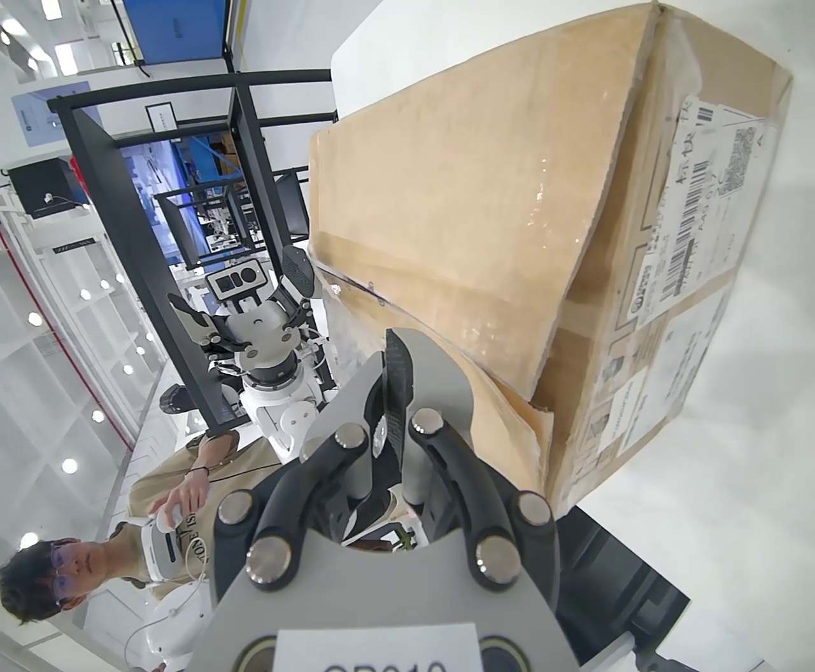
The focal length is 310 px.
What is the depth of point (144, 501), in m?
0.804
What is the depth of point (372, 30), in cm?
41.5
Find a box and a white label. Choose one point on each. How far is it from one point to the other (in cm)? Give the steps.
Box: pixel (556, 202), depth ≈ 10.3 cm
White label: pixel (425, 647), depth ≈ 4.4 cm
Gap across the image ≈ 10.4 cm
Depth gap = 10.3 - 4.4 = 5.9 cm
Distance = sqrt(gap across the image^2 + depth gap^2) = sqrt(10.4^2 + 5.9^2) = 12.0 cm
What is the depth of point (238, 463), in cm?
84.9
